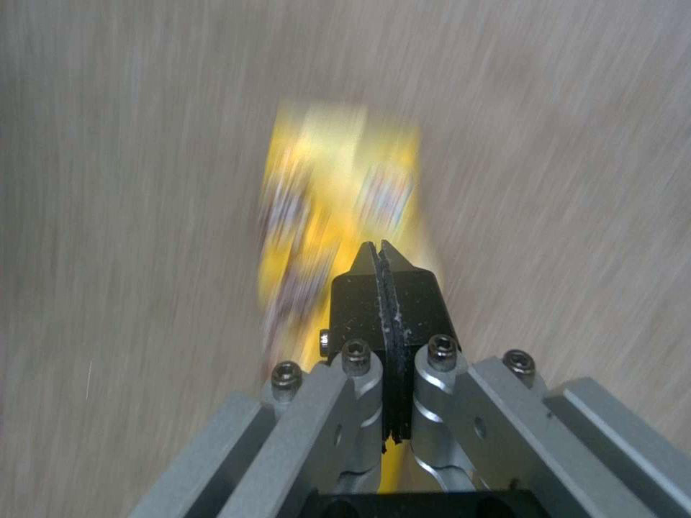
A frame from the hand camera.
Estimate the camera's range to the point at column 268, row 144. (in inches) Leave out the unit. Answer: 7.4
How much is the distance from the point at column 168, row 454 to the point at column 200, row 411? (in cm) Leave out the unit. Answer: 1.8
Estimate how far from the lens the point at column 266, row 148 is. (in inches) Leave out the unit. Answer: 7.4
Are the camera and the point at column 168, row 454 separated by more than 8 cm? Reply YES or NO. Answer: YES
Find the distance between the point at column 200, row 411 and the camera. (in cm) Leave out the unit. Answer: 15.6
